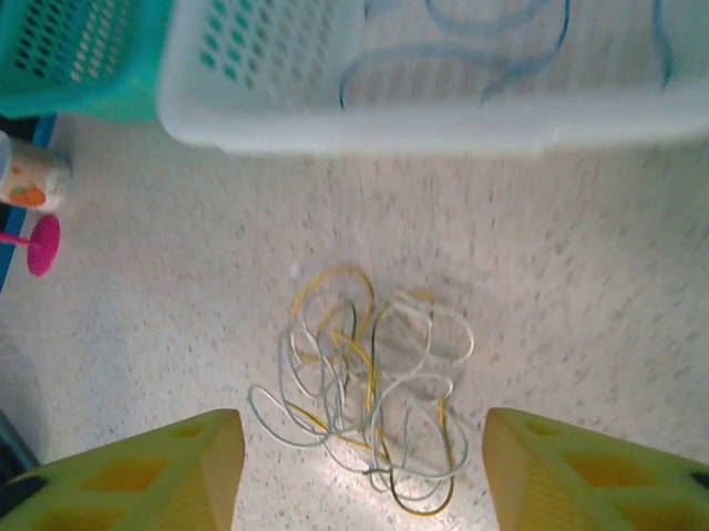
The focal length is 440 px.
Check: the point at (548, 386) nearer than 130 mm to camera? no
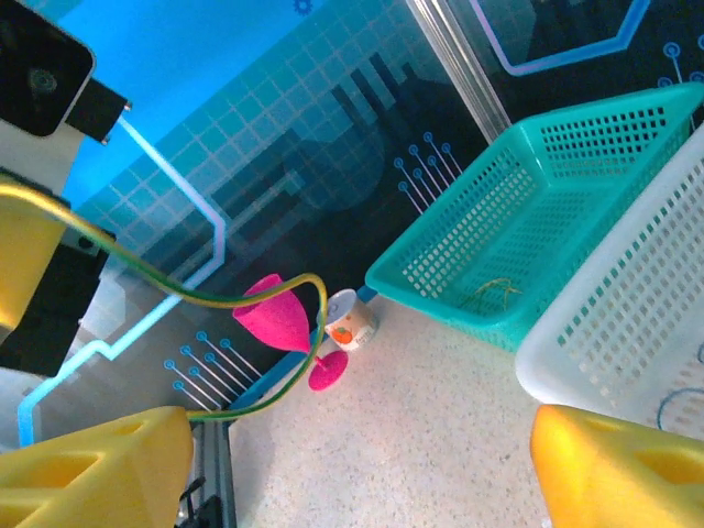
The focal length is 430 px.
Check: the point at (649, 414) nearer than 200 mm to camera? no
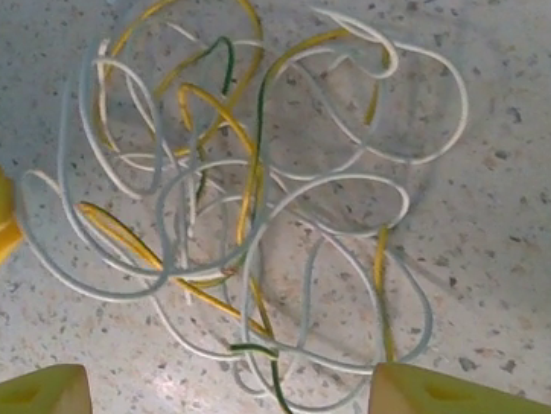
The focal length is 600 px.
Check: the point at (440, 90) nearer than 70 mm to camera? no
